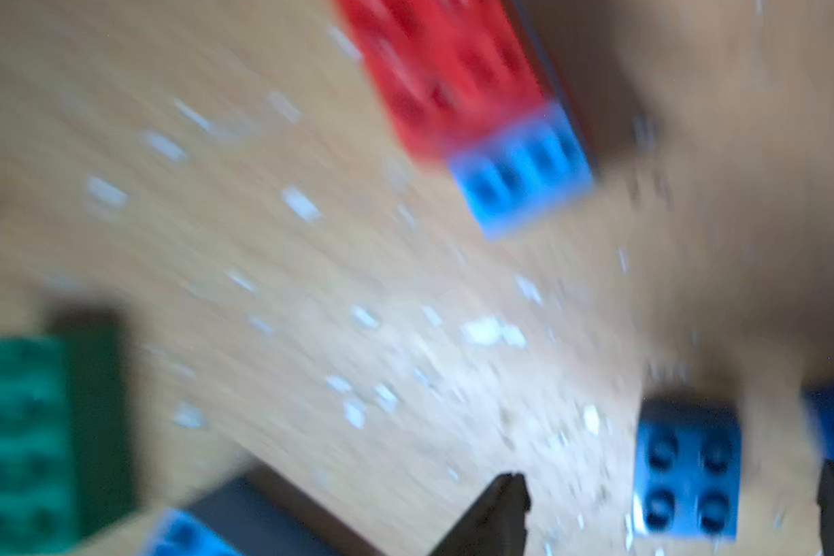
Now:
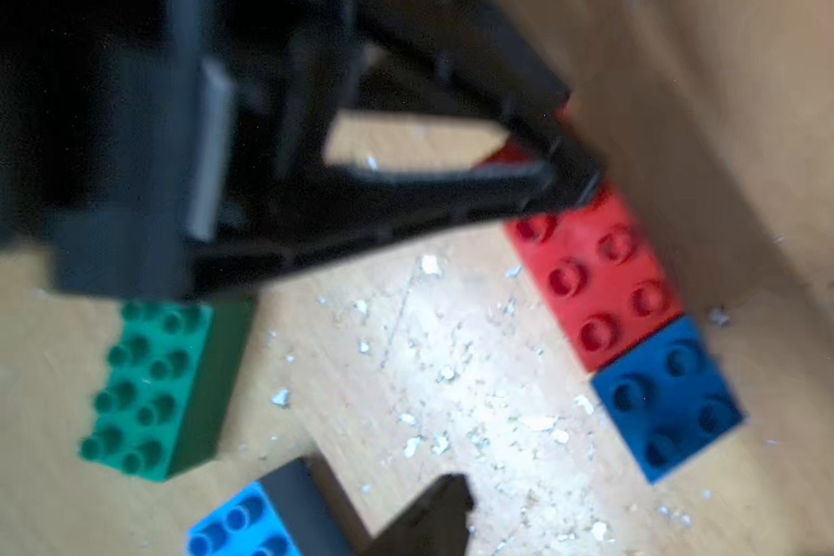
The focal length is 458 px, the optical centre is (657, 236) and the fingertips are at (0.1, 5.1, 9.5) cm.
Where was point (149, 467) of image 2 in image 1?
[49, 539]
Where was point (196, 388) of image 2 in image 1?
[78, 436]
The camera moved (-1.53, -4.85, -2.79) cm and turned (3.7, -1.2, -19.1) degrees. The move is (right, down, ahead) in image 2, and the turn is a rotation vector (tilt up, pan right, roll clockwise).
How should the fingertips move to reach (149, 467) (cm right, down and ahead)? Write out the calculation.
In image 1: (49, 539)
Lens distortion: small
Without the rotation = (49, 539) rotated by (-3.7, 1.2, 19.1) degrees = (-12, 354)
Disparity in x = -12 − 149 = -161 px
Pixels from centre = -12 − 657 = -669 px
Depth = (focal length × move right − pixels from centre × move ahead) / disparity = (458 × (-1.53) − (-669) × (-2.79)) / (-161) = (-700.74 − 1866.51) / (-161) = -2567.25 / (-161) = 15.9 cm
Right of the camera ≈ -17.7 cm
Down from the camera ≈ 7.6 cm
Offset = (right, down, depth) − fingertips = (-17.7, 7.6, 15.9) − (0.1, 5.1, 9.5) = (-17.8, 2.5, 6.4) cm
Would the fingertips close on that exact spot? no
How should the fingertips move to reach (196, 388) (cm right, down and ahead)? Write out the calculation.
In image 1: (78, 436)
Lens distortion: small
Without the rotation = (78, 436) rotated by (-3.7, 1.2, 19.1) degrees = (56, 266)
Disparity in x = 56 − 196 = -140 px
Pixels from centre = 56 − 657 = -601 px
Depth = (focal length × move right − pixels from centre × move ahead) / disparity = (458 × (-1.53) − (-601) × (-2.79)) / (-140) = (-700.74 − 1676.79) / (-140) = -2377.53 / (-140) = 17.0 cm
Right of the camera ≈ -17.2 cm
Down from the camera ≈ 5.3 cm
Offset = (right, down, depth) − fingertips = (-17.2, 5.3, 17.0) − (0.1, 5.1, 9.5) = (-17.3, 0.2, 7.5) cm
Would the fingertips close on that exact spot? no
